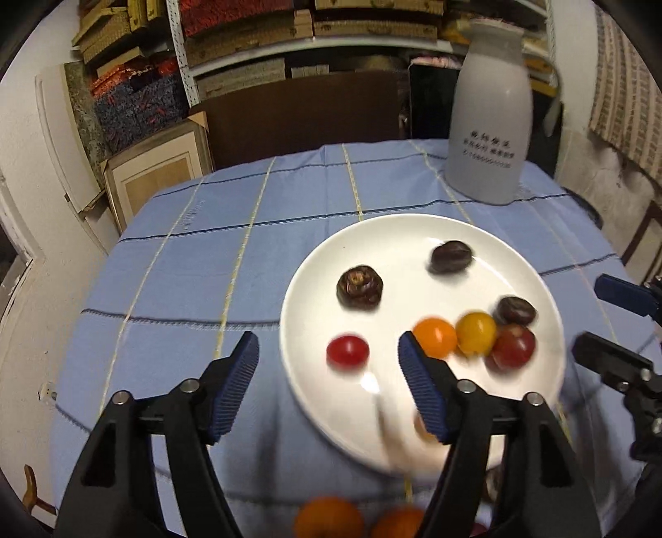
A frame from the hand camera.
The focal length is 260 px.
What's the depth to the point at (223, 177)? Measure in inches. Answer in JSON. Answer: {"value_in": 19.0}
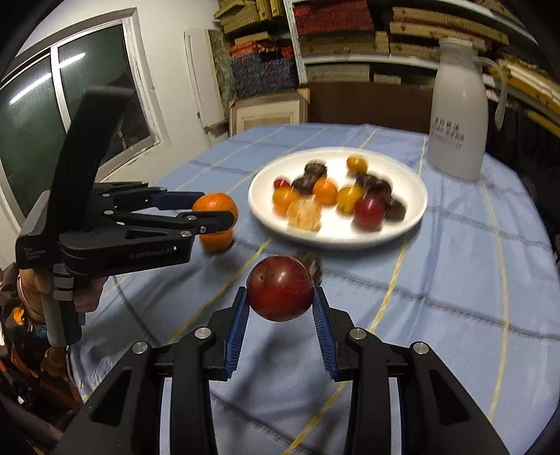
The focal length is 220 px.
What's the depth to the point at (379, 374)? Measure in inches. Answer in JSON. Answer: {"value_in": 2.0}
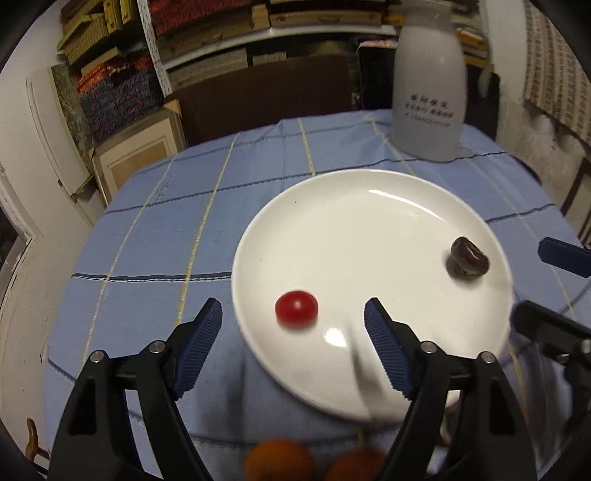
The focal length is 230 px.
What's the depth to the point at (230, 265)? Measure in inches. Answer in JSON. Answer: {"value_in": 9.3}
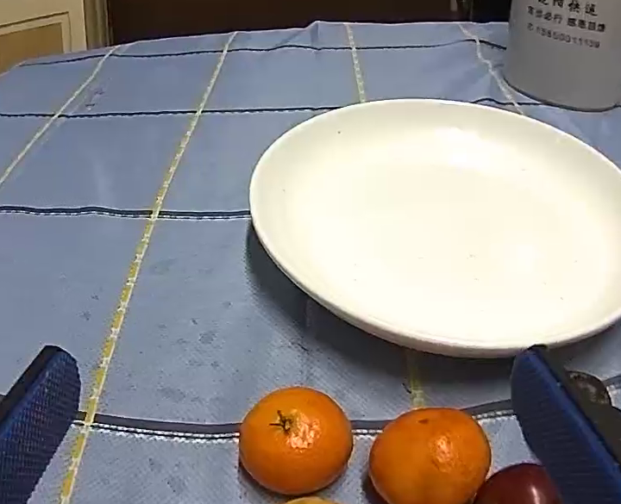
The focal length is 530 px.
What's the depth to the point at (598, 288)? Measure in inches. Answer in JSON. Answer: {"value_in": 10.8}
